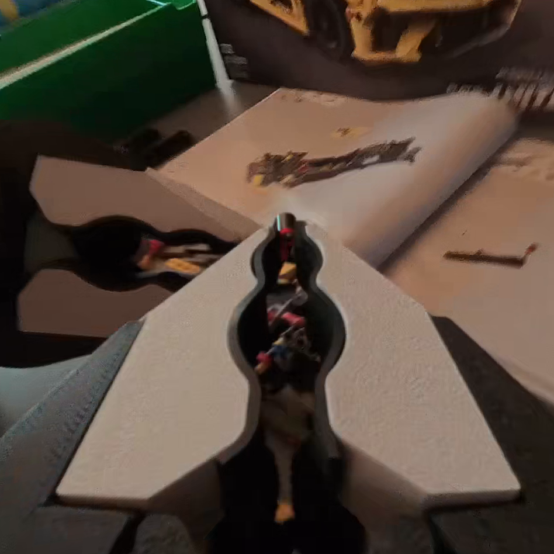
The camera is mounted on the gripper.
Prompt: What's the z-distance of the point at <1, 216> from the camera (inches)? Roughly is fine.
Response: 7 inches

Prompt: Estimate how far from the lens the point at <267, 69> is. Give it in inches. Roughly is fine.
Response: 20 inches

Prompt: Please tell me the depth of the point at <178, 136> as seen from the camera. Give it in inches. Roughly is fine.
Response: 19 inches

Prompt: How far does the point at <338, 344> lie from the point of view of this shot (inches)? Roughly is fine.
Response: 4 inches

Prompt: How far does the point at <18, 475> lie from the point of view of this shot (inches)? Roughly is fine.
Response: 3 inches

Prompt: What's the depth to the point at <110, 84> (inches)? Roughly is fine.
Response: 20 inches

